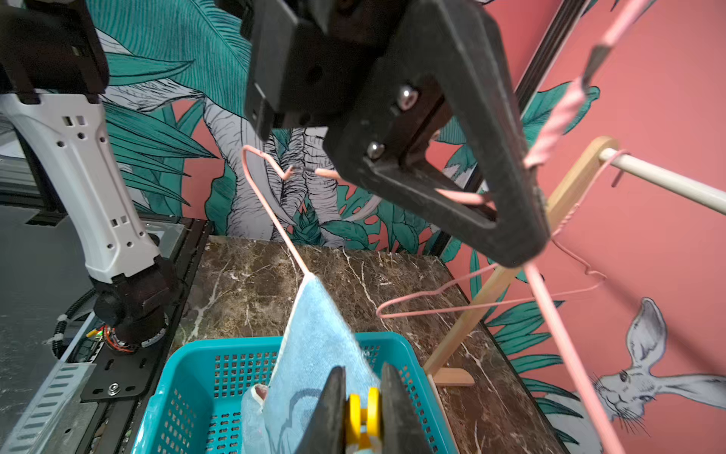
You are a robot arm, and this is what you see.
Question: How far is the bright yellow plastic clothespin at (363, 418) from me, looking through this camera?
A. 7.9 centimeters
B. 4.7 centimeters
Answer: A

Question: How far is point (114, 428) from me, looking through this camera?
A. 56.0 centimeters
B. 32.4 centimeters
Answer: B

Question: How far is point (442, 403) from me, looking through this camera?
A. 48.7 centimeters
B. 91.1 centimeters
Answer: A

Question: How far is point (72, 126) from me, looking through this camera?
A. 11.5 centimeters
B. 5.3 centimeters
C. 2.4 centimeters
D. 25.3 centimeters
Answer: D

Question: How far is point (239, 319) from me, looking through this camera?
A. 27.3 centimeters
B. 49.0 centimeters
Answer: B

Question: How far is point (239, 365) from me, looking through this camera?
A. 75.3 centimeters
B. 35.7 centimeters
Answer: B

